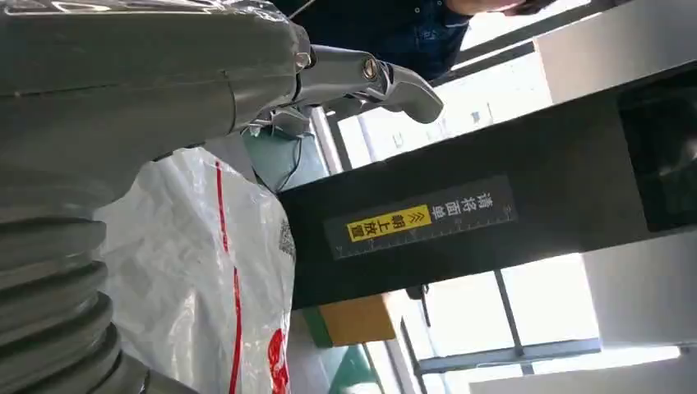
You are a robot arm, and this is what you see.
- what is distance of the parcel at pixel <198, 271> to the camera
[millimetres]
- 242 mm.
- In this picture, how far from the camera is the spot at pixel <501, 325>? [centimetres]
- 291.3 cm.
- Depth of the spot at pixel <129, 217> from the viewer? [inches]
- 9.6 in.
